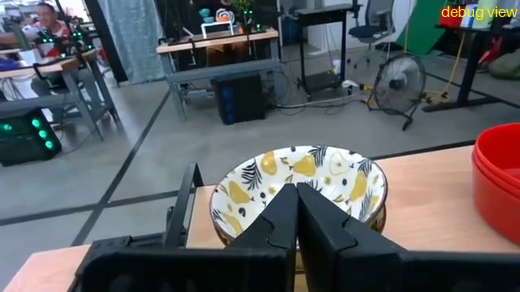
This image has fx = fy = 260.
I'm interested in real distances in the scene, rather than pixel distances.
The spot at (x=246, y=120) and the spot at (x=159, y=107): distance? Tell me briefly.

About 1.33 m apart.

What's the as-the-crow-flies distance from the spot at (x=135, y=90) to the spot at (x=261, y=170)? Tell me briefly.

Looks like 4.45 m.

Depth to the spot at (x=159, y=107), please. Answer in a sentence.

Its depth is about 3.34 m.

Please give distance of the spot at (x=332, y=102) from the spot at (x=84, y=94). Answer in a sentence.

They're about 2.65 m apart.

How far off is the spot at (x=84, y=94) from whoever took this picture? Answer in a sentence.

It's 2.71 m away.

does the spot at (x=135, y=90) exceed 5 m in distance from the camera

no

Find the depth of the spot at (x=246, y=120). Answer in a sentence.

It's roughly 2.73 m from the lens.

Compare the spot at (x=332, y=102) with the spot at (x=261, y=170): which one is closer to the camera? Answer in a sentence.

The closer one is the spot at (x=261, y=170).

